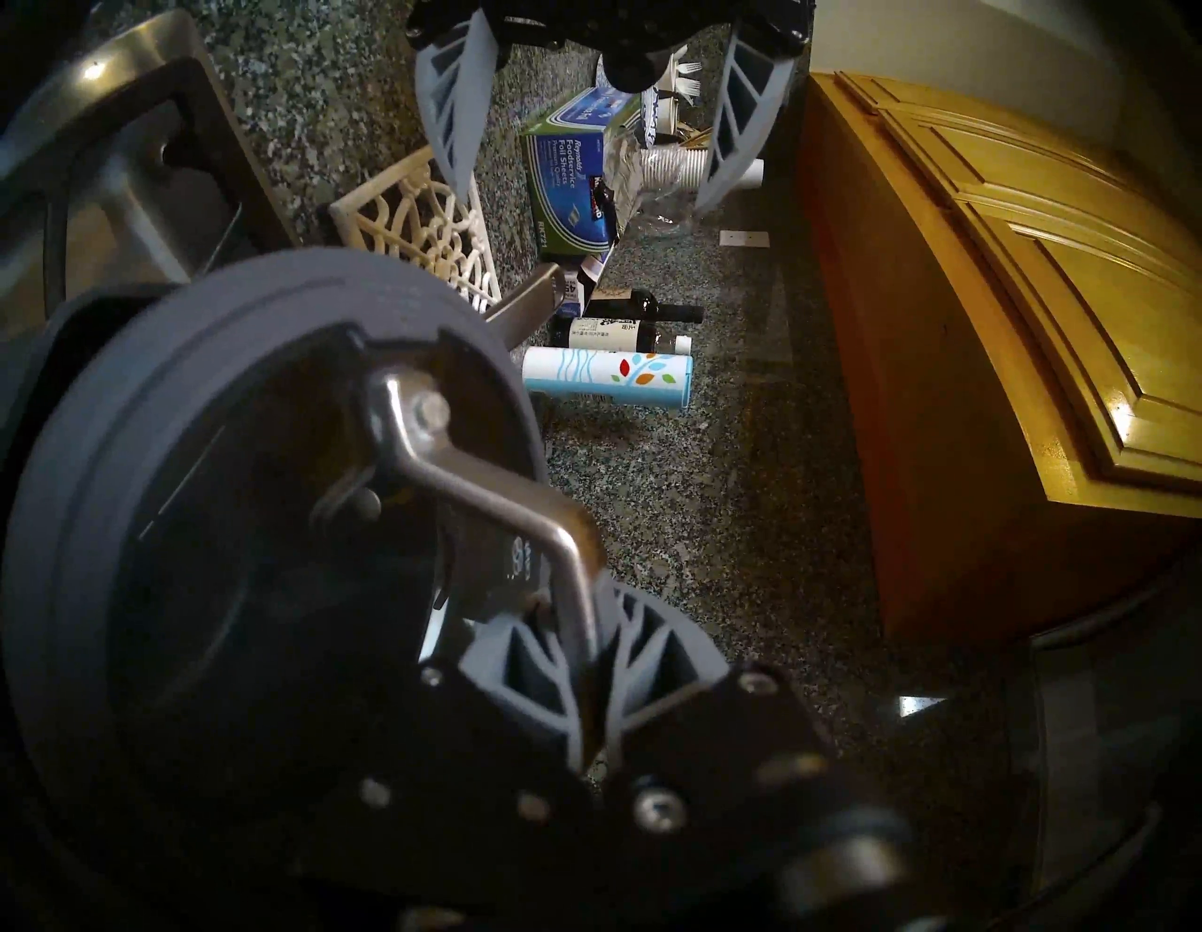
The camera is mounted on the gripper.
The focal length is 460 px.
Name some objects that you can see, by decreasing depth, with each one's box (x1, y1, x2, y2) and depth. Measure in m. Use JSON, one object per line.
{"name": "dark glass bottle", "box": [584, 289, 704, 323], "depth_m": 0.729}
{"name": "blue green foil box", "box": [521, 87, 641, 257], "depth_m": 0.477}

